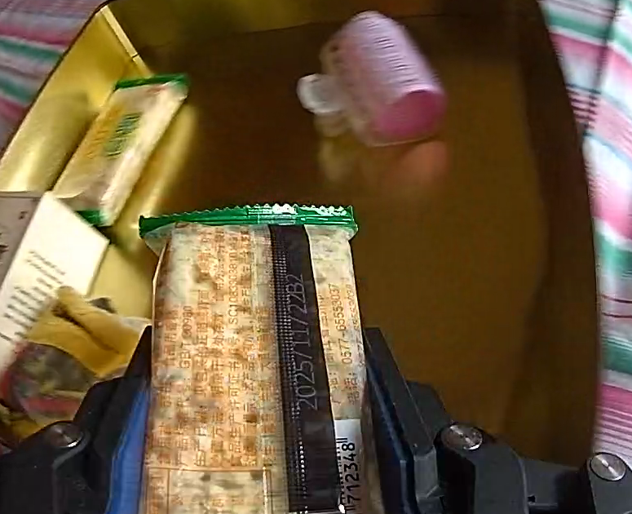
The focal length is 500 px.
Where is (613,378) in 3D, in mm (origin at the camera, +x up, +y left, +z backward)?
(-50, -118, -169)

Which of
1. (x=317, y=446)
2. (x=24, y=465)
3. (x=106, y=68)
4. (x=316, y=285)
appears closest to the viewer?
(x=24, y=465)

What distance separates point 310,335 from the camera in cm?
11.4

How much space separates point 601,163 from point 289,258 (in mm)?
169

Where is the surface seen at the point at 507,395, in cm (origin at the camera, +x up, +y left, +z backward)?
(-5.3, -7.4, -17.7)

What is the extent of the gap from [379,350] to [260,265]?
0.036m

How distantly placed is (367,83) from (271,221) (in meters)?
0.117

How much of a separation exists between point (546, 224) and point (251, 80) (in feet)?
0.618

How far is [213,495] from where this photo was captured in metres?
0.089

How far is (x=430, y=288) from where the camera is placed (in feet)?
0.671

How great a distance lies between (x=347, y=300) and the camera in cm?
12.1

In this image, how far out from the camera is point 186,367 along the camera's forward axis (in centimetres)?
10.6

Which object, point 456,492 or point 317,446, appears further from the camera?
point 317,446

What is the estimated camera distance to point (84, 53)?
0.283 m

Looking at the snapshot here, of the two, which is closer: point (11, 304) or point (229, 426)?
point (229, 426)

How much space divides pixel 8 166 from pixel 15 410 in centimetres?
15.1

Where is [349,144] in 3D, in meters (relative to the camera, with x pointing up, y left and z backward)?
(0.056, -0.017, -0.248)

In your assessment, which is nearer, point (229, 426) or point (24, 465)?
point (24, 465)

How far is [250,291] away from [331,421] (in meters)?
0.037

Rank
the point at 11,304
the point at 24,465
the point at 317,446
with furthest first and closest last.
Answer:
1. the point at 11,304
2. the point at 317,446
3. the point at 24,465

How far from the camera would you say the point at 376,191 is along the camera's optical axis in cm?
23.2

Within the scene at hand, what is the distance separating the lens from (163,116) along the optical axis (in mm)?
273

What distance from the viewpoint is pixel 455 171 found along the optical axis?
227mm
